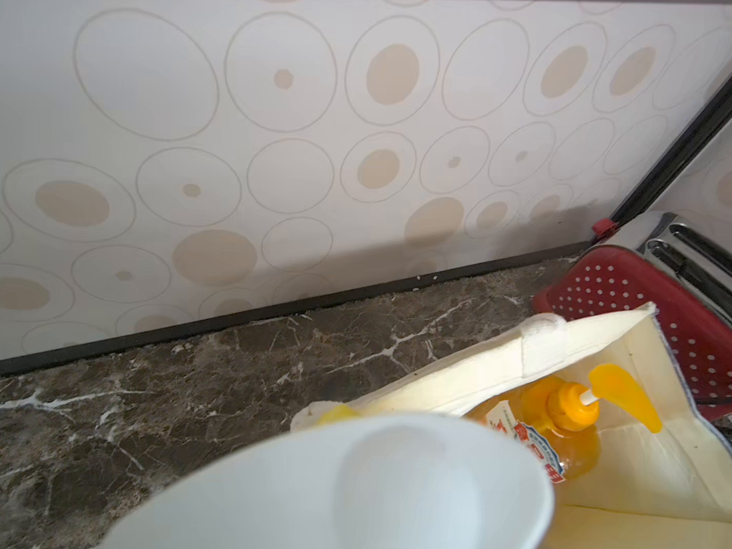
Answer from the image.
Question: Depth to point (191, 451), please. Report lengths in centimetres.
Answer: The distance between the lens and point (191, 451) is 43.7 centimetres.

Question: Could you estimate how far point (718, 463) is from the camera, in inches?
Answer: The estimated depth of point (718, 463) from the camera is 8.6 inches.

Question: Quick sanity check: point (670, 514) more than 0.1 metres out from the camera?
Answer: yes

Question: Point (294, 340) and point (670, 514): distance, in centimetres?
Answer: Taking depth into account, point (294, 340) and point (670, 514) are 45.4 centimetres apart.

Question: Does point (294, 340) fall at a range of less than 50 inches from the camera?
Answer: yes

